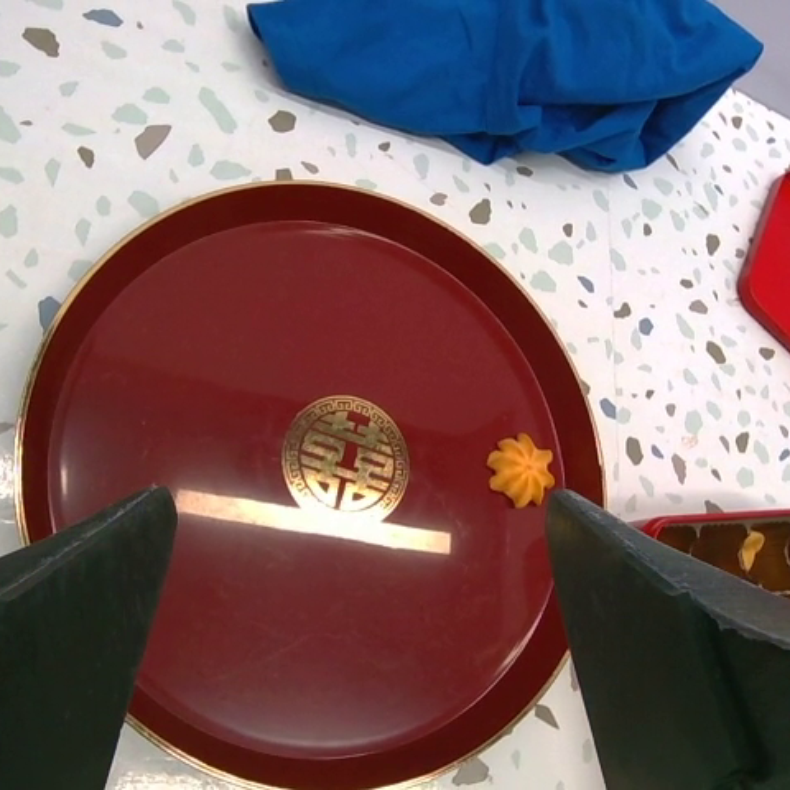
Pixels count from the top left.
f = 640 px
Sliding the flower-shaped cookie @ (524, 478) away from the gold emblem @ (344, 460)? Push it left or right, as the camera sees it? Right.
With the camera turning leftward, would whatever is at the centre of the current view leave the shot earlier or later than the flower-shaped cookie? Later.
